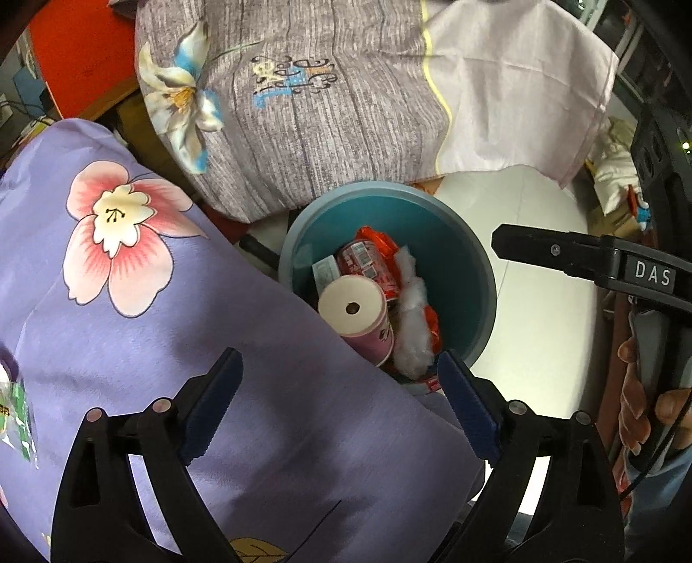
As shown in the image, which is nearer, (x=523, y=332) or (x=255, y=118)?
(x=255, y=118)

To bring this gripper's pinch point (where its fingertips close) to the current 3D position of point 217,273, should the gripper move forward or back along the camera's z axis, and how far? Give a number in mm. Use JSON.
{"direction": "forward", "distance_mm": 23}

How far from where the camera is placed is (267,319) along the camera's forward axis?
0.153 m

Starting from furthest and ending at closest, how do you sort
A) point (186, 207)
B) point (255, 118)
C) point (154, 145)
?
point (154, 145), point (255, 118), point (186, 207)

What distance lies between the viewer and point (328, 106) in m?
0.278

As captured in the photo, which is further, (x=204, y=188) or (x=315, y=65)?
(x=204, y=188)

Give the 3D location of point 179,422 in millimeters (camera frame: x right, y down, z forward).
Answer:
(-49, 43, 63)

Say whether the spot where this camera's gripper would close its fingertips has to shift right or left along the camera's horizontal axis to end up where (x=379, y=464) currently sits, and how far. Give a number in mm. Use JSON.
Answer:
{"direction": "right", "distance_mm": 24}

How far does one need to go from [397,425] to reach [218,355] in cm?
11.3

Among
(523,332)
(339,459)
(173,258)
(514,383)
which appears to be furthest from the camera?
(523,332)

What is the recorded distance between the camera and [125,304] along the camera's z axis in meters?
0.136

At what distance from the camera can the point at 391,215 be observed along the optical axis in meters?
0.327

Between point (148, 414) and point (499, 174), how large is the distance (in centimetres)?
138.7

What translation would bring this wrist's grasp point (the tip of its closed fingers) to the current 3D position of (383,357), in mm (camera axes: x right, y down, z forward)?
(41, 33, 98)

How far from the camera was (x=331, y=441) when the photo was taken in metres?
0.129

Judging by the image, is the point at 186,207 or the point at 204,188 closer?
the point at 186,207

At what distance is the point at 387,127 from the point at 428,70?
180 millimetres

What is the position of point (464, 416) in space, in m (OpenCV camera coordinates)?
(0.046, 0.050, 0.081)

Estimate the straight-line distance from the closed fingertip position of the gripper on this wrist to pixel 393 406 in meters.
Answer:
0.057

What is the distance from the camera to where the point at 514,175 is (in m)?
1.047

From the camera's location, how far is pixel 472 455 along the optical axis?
0.141 m

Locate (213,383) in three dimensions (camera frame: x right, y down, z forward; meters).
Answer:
(-0.045, 0.037, 0.082)

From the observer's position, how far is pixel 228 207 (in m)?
0.441

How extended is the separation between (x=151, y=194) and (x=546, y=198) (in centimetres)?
157.3

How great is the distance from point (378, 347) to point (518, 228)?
0.143 metres

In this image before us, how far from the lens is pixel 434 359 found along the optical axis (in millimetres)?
245

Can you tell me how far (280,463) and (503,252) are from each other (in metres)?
0.166
